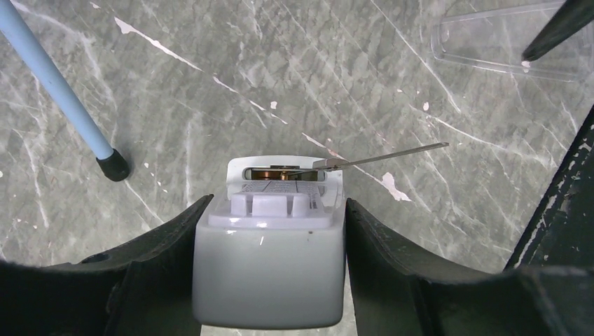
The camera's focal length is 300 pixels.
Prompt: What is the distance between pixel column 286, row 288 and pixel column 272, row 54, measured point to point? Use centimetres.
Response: My estimate is 25.5 centimetres.

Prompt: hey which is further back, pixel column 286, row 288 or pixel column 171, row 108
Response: Pixel column 171, row 108 is further away.

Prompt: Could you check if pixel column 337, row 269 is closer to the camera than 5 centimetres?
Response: no

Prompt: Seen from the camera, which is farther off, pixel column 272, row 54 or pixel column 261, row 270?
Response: Pixel column 272, row 54 lies farther out.

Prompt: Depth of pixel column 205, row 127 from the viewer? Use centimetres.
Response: I'd estimate 27.8 centimetres.

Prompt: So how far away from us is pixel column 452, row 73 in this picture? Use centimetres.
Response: About 28.6 centimetres from the camera.

